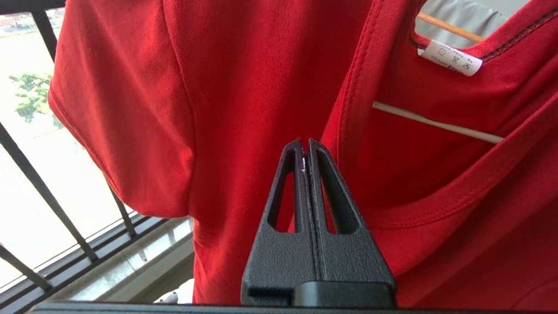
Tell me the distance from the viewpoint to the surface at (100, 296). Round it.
0.99 meters

